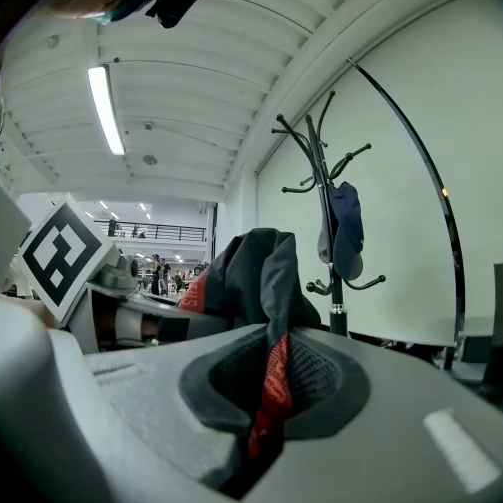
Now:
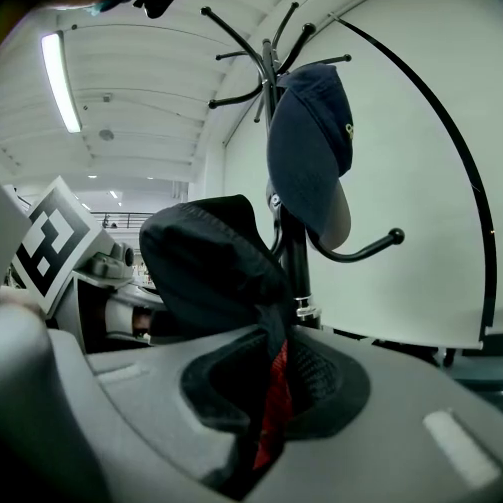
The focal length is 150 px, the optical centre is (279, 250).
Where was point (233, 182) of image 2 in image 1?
[265, 207]
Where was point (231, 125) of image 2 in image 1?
[263, 157]
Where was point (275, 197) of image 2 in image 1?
[330, 264]
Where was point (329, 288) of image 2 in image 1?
[349, 302]
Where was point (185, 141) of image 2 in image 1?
[219, 167]
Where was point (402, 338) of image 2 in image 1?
[395, 337]
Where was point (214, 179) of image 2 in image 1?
[247, 204]
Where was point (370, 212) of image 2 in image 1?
[379, 250]
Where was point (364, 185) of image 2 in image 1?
[375, 231]
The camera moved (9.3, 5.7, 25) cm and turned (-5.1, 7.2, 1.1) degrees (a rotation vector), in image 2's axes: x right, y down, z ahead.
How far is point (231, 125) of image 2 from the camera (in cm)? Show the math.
Match in image 1: (263, 157)
Lens distortion: too large to triangulate
Depth by eye ≈ 141.5 cm
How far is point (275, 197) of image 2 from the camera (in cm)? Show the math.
Match in image 1: (330, 264)
Lens distortion: small
Corrected for the turn = (330, 264) rotated by (5.1, -7.2, -1.1) degrees = (310, 250)
Disparity in y = 250 − 197 = 53 px
Pixels from centre = 250 − 250 = 0 px
Depth = (focal length × move down − pixels from centre × move ahead) ÷ disparity = (150 × 5.7 − 0 × 25) ÷ 53 = (855 − 0) ÷ 53 = 855 ÷ 53 = 16.1 cm
